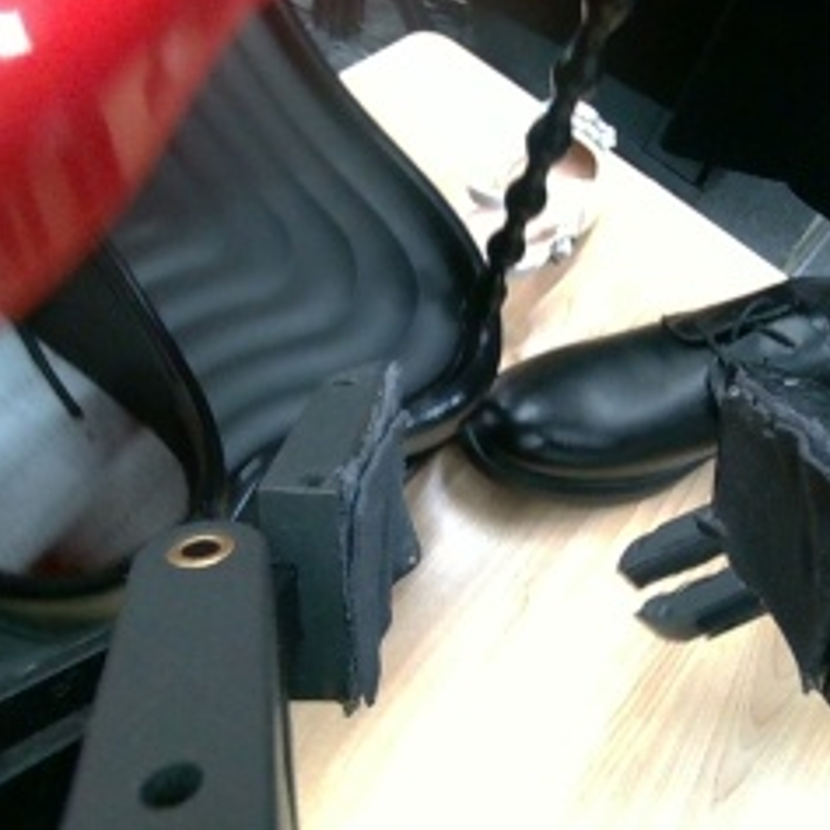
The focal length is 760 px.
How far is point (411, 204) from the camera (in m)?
0.349
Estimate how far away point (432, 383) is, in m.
0.324
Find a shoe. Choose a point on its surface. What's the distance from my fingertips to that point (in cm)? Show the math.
Where the fingertips would meet: at (555, 423), depth ≈ 11.2 cm
Shoe: at (593, 425), depth ≈ 39.6 cm
Ahead = object depth − fingertip depth = 39.6 − 11.2 = 28.4 cm
Right of the fingertips ≈ 4.5 cm
Down from the fingertips ≈ 0.6 cm
Distance = √(ahead² + right² + down²) = √(28.4² + 4.5² + 0.6²) = 28.8 cm
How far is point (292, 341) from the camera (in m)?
0.321
